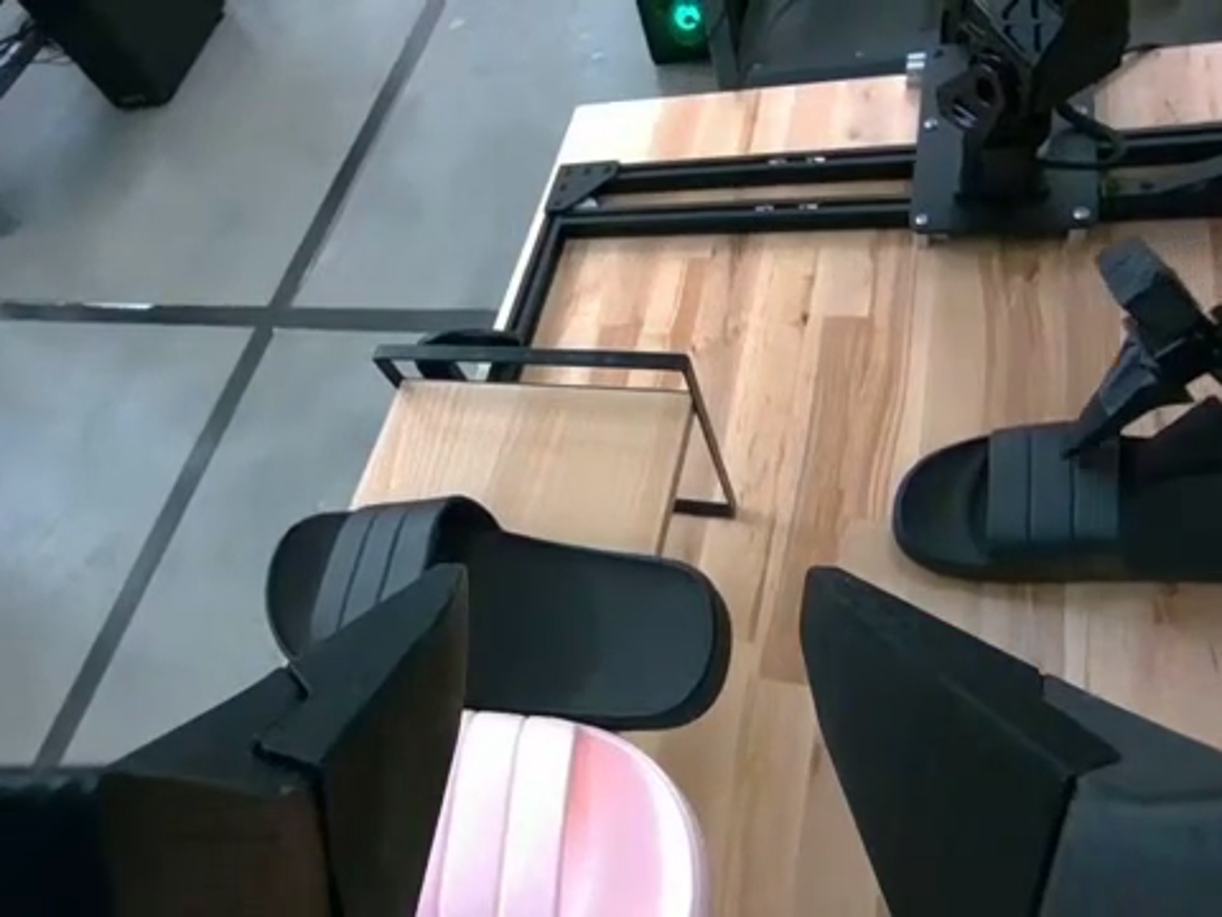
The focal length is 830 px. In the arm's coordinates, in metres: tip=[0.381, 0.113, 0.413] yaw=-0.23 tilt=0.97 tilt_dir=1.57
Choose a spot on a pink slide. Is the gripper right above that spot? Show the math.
Pink slide: at (546, 816)
Going straight down, the gripper lands at: (852, 909)
Offset right in the picture: about -0.101 m
Offset up in the picture: about 0.019 m
Picture right, in the arm's axes = (cos(yaw), sin(yaw)) = (cos(-0.23), sin(-0.23)) = (0.974, -0.228)
Picture up, in the arm's axes = (-sin(yaw), cos(yaw)) = (0.228, 0.974)
Move = offset right * picture right + offset up * picture up = -0.101 * (0.974, -0.228) + 0.019 * (0.228, 0.974) = (-0.094, 0.042) m
Goal = tip + move = (0.381, 0.113) + (-0.094, 0.042) = (0.287, 0.155) m
Distance to move = sqrt((-0.094)^2 + 0.042^2) = 0.103 m
Lined up (within 0.02 m)? 0.103 >= 0.02, so no
